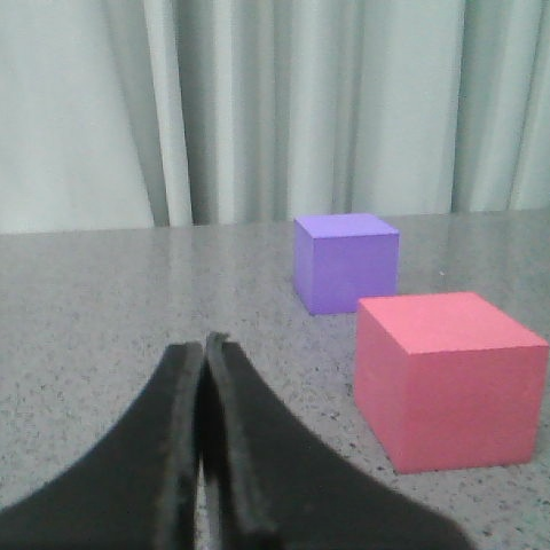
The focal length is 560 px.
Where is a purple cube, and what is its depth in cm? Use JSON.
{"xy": [346, 261], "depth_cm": 39.3}
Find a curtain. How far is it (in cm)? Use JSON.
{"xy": [64, 115], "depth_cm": 61.1}
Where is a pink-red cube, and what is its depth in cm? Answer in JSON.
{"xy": [452, 379], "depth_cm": 23.2}
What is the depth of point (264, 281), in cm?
47.5
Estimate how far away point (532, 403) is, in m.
0.24
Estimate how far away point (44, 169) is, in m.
0.63
